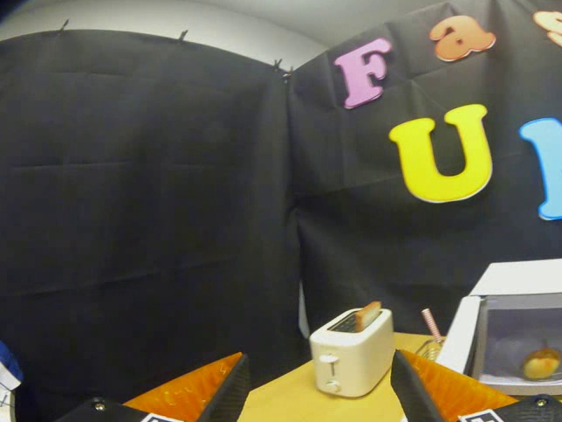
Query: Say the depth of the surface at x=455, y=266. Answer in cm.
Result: Roughly 67.3 centimetres.
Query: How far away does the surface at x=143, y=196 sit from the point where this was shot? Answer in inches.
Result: Roughly 30.9 inches.
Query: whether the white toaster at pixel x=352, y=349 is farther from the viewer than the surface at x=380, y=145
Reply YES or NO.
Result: NO.
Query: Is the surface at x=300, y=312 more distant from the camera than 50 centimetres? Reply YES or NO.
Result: YES.
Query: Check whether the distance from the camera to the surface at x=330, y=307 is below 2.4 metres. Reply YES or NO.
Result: YES.
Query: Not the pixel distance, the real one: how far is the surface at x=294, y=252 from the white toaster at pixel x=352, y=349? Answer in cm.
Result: Roughly 64.1 centimetres.
